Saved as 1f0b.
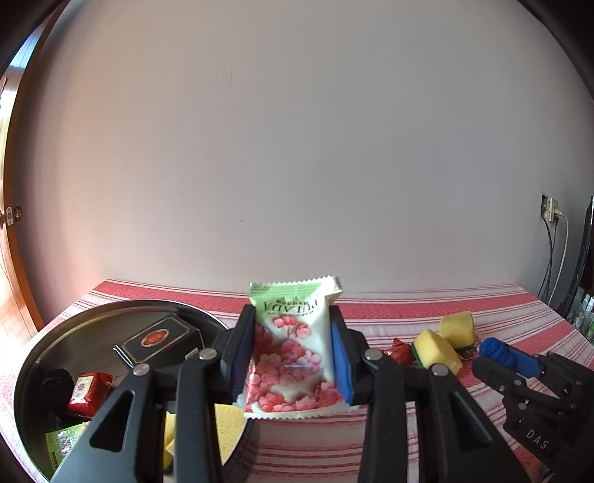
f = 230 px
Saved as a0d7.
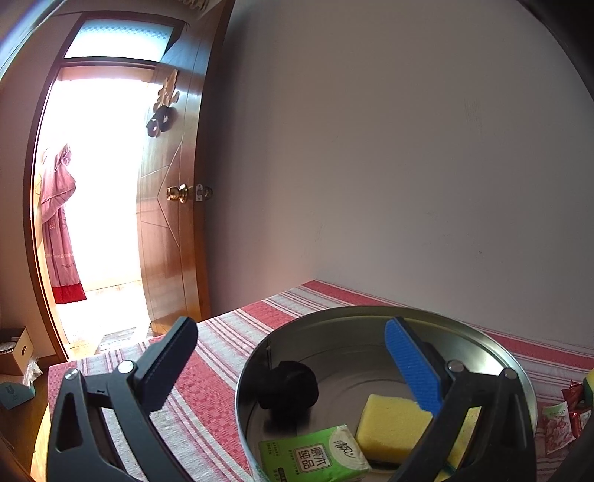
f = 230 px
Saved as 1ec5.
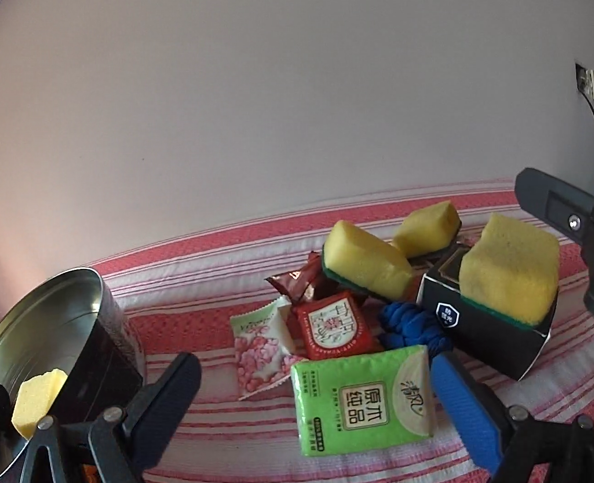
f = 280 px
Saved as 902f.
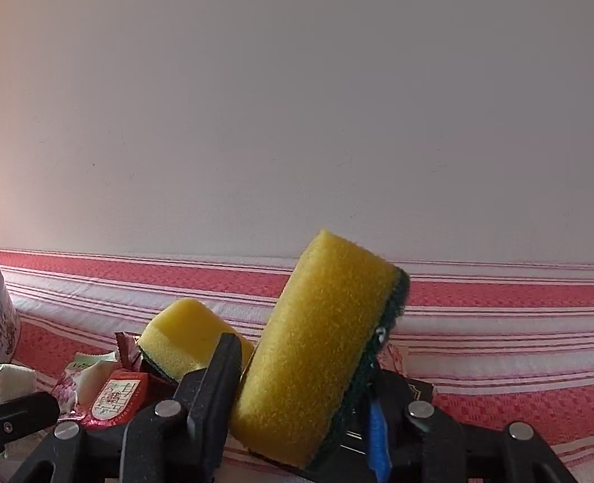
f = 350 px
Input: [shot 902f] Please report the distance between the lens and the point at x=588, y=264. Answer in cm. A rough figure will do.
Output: Roughly 35 centimeters.
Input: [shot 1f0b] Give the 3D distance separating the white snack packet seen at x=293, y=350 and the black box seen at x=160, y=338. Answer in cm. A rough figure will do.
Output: Roughly 17 centimeters.
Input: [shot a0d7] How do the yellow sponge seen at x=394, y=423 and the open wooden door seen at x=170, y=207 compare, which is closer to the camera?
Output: The yellow sponge.
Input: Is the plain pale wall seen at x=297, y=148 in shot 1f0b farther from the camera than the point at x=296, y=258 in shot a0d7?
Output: Nope.
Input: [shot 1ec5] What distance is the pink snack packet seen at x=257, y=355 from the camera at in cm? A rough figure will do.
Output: Roughly 15 centimeters.
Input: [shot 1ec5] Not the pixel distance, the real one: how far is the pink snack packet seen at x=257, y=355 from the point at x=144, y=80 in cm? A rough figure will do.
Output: Roughly 37 centimeters.
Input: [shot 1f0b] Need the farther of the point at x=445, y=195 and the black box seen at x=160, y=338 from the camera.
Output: The point at x=445, y=195.
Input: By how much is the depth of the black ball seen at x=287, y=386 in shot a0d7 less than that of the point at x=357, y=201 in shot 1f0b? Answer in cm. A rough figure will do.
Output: 21 centimeters.
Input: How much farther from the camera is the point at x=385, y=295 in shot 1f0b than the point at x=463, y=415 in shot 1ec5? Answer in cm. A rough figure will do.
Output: 35 centimeters.
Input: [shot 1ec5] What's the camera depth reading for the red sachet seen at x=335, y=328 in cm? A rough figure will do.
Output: Roughly 14 centimeters.
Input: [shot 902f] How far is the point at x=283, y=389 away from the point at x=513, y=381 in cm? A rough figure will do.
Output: Roughly 21 centimeters.
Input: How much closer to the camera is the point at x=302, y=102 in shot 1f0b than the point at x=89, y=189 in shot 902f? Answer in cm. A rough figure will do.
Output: 11 centimeters.
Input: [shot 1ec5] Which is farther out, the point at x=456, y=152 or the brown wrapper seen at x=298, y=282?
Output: The point at x=456, y=152.
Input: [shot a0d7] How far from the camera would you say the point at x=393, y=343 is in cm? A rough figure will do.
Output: Roughly 10 centimeters.
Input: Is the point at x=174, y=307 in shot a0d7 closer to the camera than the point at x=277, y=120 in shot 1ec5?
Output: Nope.
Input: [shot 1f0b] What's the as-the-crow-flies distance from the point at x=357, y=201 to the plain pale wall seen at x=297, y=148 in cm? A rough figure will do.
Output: Roughly 13 centimeters.
